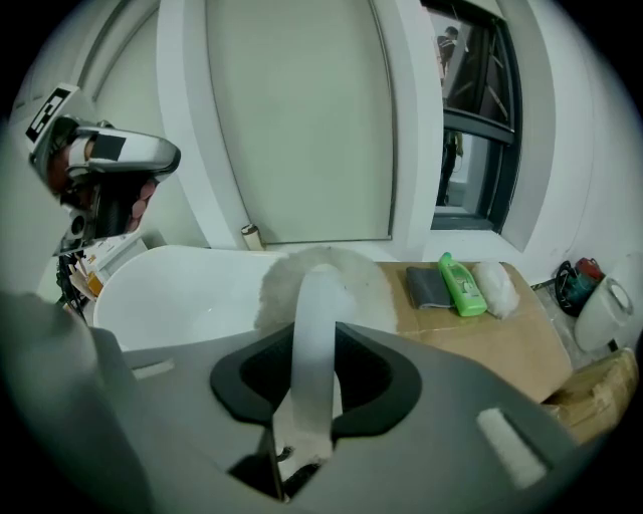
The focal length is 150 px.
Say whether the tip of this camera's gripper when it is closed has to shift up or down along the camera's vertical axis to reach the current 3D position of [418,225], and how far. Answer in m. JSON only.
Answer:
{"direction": "up", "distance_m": 0.160}

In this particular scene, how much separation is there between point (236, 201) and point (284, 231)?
315 mm

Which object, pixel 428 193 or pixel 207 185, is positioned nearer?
pixel 428 193

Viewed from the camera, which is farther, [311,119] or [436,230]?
[436,230]

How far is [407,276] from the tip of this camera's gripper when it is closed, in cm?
38.7

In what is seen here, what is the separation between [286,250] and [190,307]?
698 millimetres

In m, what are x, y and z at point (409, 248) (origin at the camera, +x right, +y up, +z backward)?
(0.370, 0.020, -0.588)

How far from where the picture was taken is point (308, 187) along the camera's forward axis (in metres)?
0.68

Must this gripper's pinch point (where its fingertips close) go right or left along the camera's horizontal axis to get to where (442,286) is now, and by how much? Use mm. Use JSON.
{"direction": "right", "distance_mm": 344}

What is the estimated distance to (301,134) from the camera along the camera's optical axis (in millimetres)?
547

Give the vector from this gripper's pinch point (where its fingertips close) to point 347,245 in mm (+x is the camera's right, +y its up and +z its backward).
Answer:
(145, 95, -707)

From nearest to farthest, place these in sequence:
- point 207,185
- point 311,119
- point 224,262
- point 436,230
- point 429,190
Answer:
point 429,190, point 311,119, point 207,185, point 224,262, point 436,230

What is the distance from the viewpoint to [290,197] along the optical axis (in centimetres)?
72.7

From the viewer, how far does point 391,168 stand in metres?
0.57

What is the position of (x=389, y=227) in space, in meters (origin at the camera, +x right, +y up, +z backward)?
(0.347, 0.132, -0.735)

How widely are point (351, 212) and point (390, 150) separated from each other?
1.090 feet

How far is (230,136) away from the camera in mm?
568

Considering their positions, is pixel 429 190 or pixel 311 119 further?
pixel 311 119

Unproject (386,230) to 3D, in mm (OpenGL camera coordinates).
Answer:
(335, 118, -747)

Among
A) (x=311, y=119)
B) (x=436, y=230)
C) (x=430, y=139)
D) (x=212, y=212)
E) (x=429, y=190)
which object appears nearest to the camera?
(x=430, y=139)

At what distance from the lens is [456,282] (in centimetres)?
32.6

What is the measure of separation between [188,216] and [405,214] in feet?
4.19

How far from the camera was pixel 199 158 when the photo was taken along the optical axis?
48.5cm

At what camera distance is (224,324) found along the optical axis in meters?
0.66

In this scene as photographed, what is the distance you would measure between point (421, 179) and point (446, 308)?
0.41 meters

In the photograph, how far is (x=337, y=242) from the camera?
0.84 m

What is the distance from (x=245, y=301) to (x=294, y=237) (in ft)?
1.44
